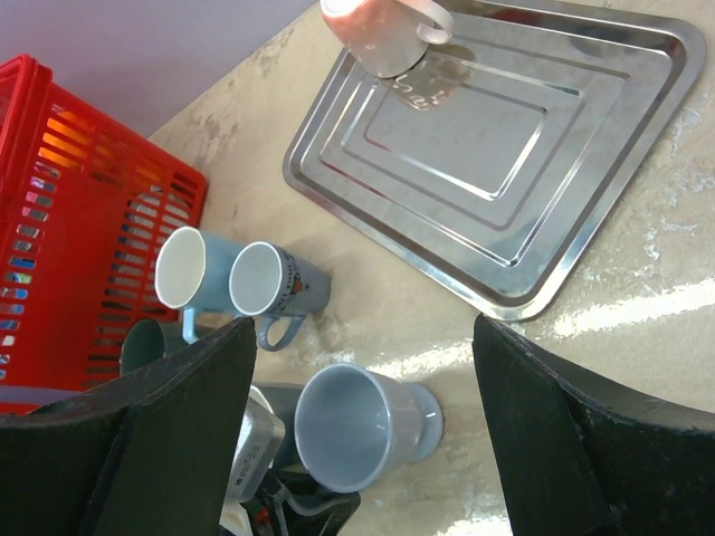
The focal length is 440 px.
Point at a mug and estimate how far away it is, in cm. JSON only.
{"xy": [388, 34], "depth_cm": 41.6}
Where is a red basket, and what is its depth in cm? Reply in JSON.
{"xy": [93, 198], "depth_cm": 47.9}
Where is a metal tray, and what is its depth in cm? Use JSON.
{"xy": [483, 162], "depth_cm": 39.4}
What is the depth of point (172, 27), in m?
0.575
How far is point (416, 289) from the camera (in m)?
0.407
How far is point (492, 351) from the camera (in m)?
0.126
